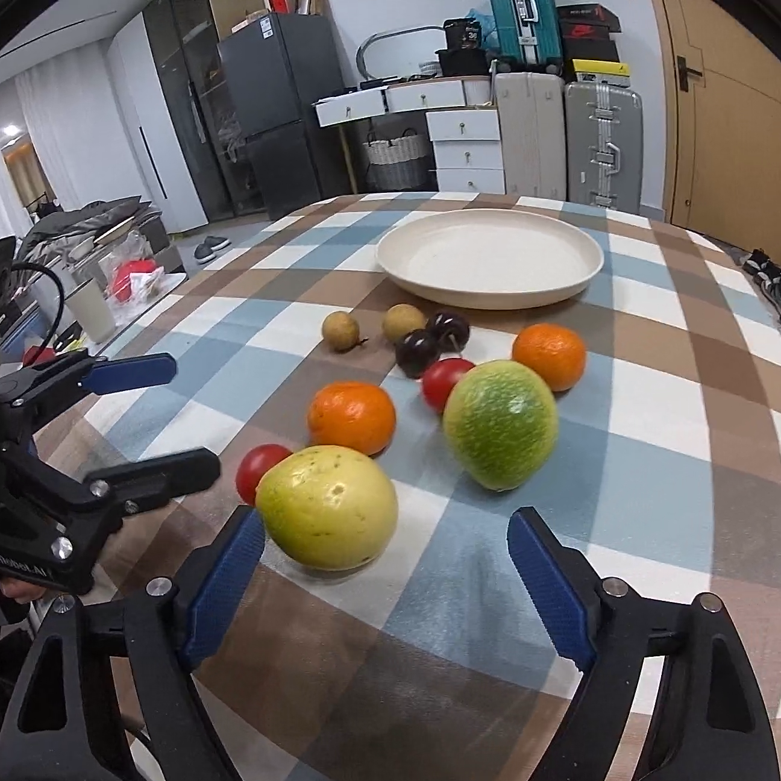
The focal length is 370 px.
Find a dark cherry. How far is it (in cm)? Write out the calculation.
Pixel: (416, 352)
Edge pixels: (399, 367), (434, 337)
Size in the image = sqrt((434 - 399)**2 + (367 - 337)**2) = 46 px
Real size ~ 2.9 cm
Distance from the camera = focal length * real size / size in the image = 370 * 2.9 / 46 = 23.3 cm
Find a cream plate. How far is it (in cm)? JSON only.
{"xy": [483, 260], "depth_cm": 33.4}
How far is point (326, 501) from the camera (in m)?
0.131
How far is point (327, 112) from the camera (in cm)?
186.2
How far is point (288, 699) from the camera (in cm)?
11.7
